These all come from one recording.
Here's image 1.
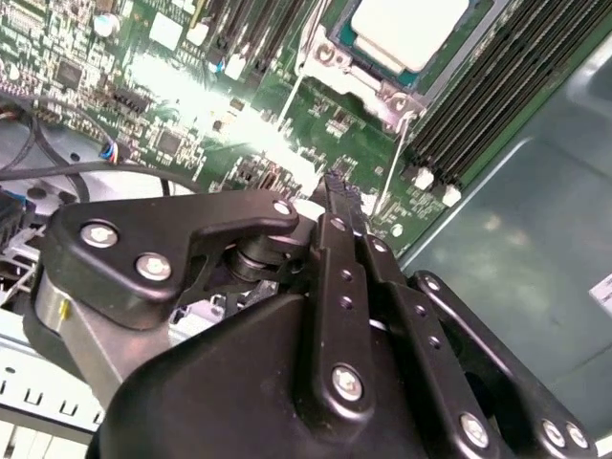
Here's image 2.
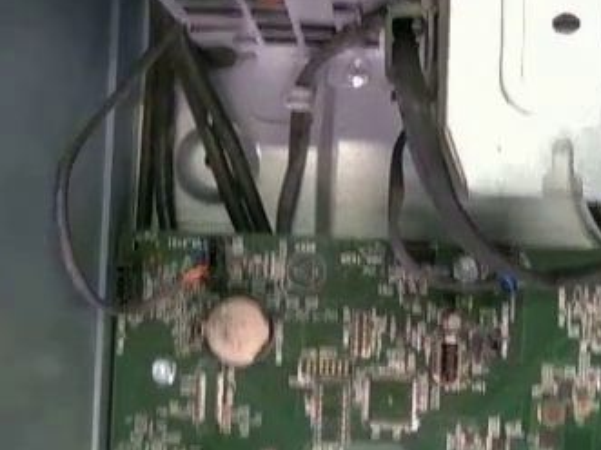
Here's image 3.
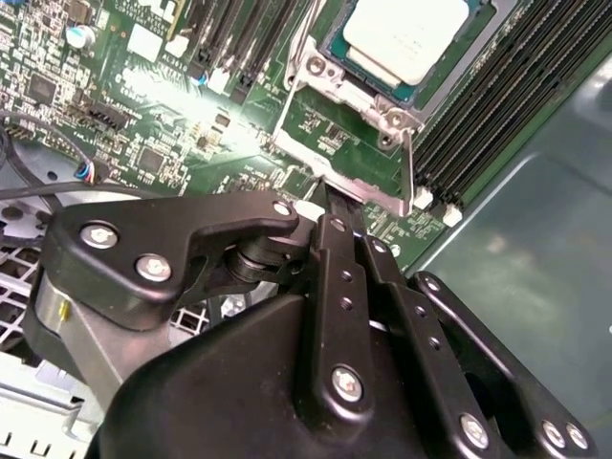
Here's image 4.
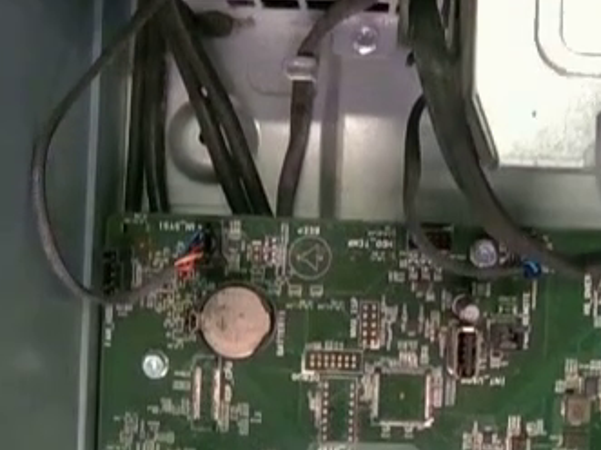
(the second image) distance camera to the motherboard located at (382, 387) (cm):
22.6
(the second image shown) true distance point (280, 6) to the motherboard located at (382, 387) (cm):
11.9
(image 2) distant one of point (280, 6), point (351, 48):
point (351, 48)
